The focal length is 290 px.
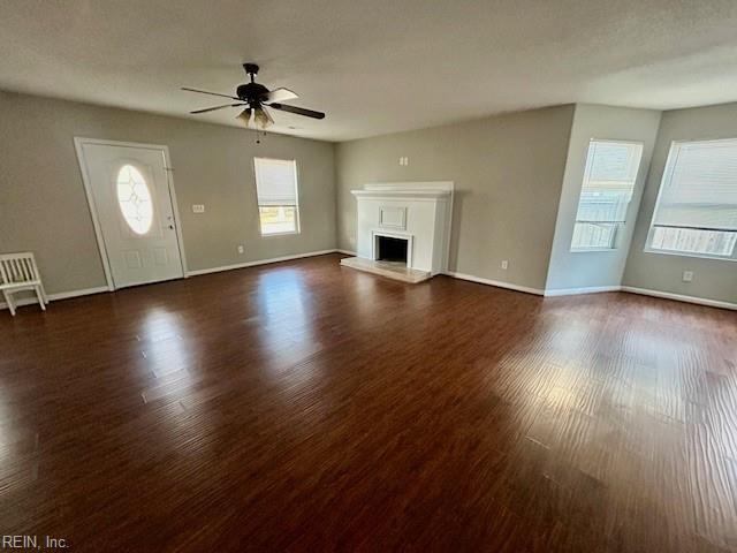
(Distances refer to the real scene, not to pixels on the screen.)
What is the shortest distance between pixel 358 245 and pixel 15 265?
4.76 meters

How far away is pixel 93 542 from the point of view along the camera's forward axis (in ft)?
3.92

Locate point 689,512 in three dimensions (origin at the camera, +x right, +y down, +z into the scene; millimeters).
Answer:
(1473, 1082, 1349)

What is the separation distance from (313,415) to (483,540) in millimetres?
1099

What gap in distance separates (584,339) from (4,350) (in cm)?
550

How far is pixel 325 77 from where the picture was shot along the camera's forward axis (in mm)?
2807

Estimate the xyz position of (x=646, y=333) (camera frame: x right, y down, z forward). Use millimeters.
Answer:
(2940, 603, 3104)

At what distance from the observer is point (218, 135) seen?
4844mm

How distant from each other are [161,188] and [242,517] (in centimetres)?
473

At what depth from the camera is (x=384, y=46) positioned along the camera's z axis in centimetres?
219

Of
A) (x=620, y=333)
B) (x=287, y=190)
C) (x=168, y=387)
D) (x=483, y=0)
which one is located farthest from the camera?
(x=287, y=190)

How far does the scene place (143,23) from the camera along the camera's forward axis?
6.27ft

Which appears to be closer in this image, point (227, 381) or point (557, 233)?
point (227, 381)

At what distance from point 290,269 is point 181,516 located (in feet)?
14.7

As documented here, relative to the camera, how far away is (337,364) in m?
2.48

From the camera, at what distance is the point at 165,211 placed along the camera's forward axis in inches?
179

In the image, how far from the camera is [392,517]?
1.31 meters

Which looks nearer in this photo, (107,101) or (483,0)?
(483,0)

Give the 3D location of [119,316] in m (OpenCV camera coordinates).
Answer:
(-2.91, 0.46, 3.42)

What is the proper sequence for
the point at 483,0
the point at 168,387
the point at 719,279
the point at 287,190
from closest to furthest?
the point at 483,0 < the point at 168,387 < the point at 719,279 < the point at 287,190

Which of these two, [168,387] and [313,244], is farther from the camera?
[313,244]

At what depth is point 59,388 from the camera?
85.3 inches

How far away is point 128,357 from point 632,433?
12.5 ft
